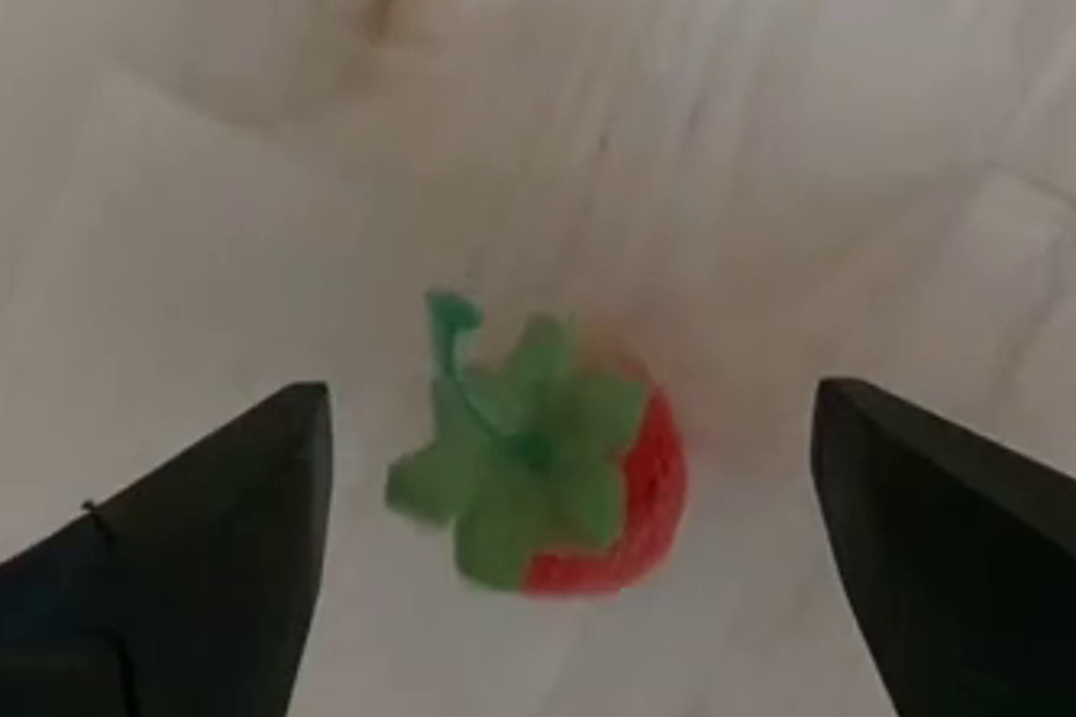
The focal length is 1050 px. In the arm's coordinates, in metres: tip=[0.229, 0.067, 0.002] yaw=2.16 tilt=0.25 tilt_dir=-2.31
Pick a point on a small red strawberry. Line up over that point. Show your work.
Small red strawberry: at (547, 469)
Going straight down, the gripper lands at: (568, 405)
Error right in the picture ~ -0.002 m
Error up in the picture ~ -0.007 m
Picture right, in the arm's axes = (cos(yaw), sin(yaw)) = (cos(2.16), sin(2.16)) = (-0.556, 0.831)
Picture up, in the arm's axes = (-sin(yaw), cos(yaw)) = (-0.831, -0.556)
Move = error right * picture right + error up * picture up = -0.002 * (-0.556, 0.831) + (-0.007) * (-0.831, -0.556) = (0.007, 0.002) m
Goal = tip + move = (0.229, 0.067) + (0.007, 0.002) = (0.236, 0.069) m
Distance to move = sqrt(0.007**2 + 0.002**2) = 0.007 m
Lined up before the move (within 0.02 m)? 0.007 < 0.02, so yes
